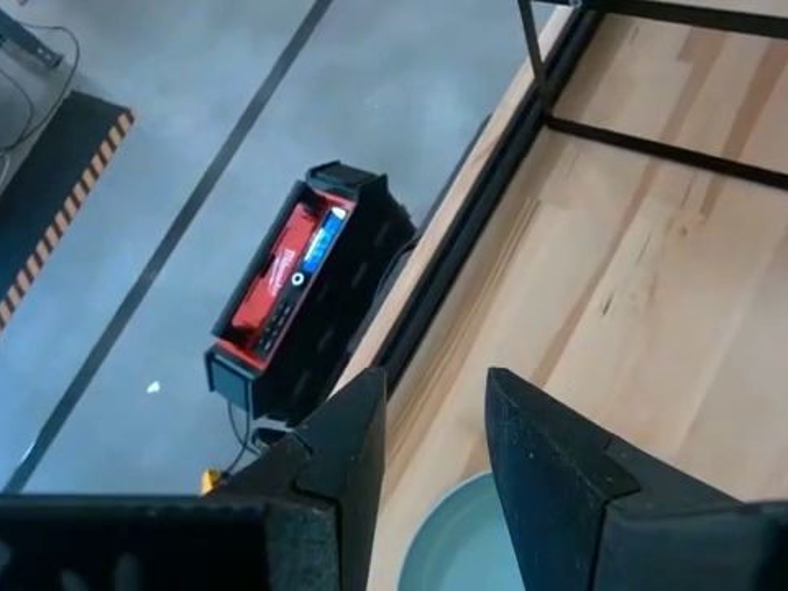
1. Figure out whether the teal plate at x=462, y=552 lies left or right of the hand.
right
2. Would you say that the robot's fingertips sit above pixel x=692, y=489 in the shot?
yes
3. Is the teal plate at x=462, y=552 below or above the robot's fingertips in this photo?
below
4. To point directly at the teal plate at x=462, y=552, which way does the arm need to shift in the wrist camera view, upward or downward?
down
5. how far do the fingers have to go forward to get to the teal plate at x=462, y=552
0.174 m
